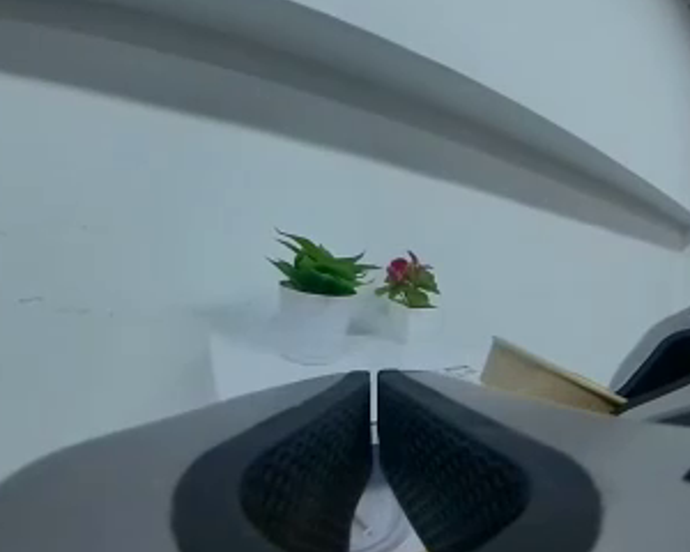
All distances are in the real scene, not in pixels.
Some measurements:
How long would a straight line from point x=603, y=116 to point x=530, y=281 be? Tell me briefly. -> ~20.2 inches
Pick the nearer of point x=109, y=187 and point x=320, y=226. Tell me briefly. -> The closer one is point x=109, y=187.
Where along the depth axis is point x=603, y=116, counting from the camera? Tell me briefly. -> The depth is 28.9 inches.
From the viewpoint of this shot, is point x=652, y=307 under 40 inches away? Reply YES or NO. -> NO
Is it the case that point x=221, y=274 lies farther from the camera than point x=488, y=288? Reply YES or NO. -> NO
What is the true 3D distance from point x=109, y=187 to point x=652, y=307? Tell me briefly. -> About 81.4 inches, straight-line.
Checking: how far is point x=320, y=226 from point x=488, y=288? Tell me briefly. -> Looks like 18.3 inches.
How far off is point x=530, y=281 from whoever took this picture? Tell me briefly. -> About 35.4 inches.
